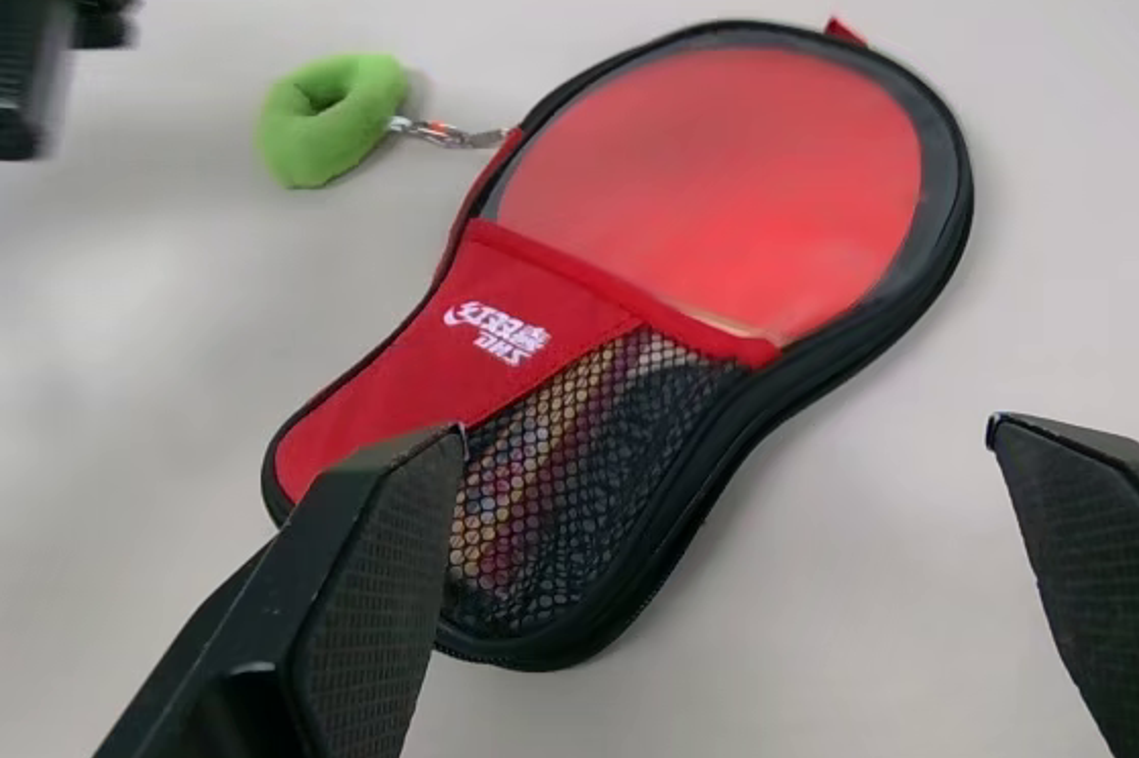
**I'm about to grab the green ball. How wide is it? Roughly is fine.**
71 mm

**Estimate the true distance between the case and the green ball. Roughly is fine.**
174 mm

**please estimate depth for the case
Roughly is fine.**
263 mm

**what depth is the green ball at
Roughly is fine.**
333 mm

